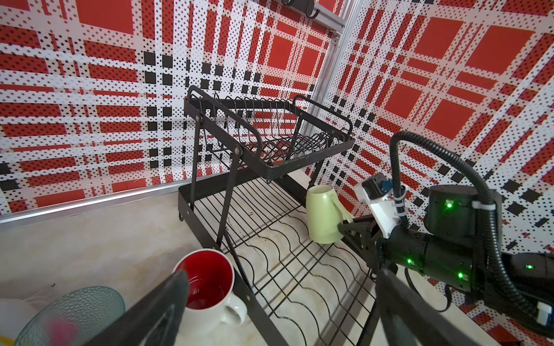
Input: The white red-lined mug @ (205,273) is not as close as the pale-green mug @ (326,210) to which side edge of the photo, left or right?
1. right 2. left
Output: 1.
Input: From the camera's view, a person staring at the white red-lined mug @ (205,273) hears 'look at the pale-green mug @ (326,210)'. Which way do they turn, left or right?
1. left 2. right
Output: 2.
Input: If y grows downward from the top of the photo, does the pale-green mug @ (326,210) have a smaller y than the white red-lined mug @ (205,273)?
1. no 2. yes
Output: 2.
